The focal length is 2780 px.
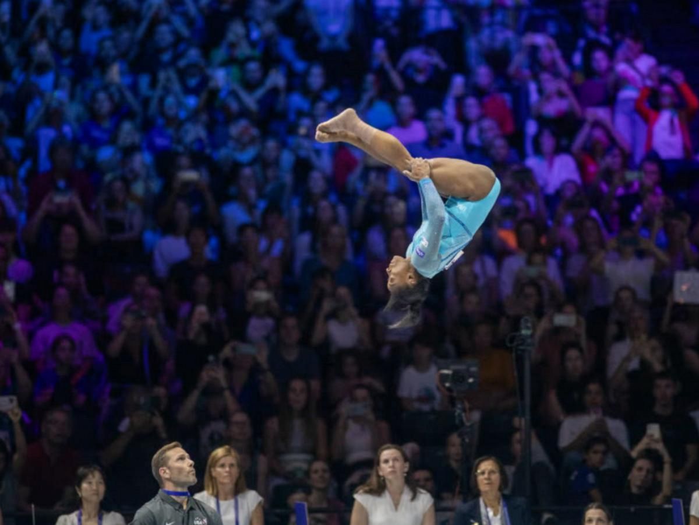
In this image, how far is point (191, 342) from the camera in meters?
21.3

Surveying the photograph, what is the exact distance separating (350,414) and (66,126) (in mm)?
6175

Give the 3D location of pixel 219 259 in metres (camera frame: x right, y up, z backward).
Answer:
(-1.10, 0.02, -23.52)

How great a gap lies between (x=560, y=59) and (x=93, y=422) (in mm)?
8569

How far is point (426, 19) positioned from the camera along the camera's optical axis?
93.4ft

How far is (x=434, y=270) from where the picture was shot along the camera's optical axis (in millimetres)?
14128

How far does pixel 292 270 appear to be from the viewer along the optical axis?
23.6 meters

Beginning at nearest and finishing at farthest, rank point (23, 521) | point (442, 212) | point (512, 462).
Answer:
point (442, 212) < point (23, 521) < point (512, 462)

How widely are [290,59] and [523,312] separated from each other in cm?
667

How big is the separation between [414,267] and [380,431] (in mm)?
6160

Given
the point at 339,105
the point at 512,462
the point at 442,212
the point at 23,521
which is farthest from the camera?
the point at 339,105

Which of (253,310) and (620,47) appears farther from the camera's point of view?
(620,47)

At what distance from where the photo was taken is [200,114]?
25961 mm

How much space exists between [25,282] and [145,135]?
3.68 m

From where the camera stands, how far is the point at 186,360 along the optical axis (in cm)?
2119

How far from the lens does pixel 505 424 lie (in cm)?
2061

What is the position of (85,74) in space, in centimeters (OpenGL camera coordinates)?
(-252, 179, -2657)

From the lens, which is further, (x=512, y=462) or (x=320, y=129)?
(x=512, y=462)

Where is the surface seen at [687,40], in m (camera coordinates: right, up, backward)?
(3.62, 2.37, -29.76)

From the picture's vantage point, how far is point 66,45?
26.7 meters

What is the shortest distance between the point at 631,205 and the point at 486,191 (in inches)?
412

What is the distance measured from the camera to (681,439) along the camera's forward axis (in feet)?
66.5

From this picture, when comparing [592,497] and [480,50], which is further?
[480,50]
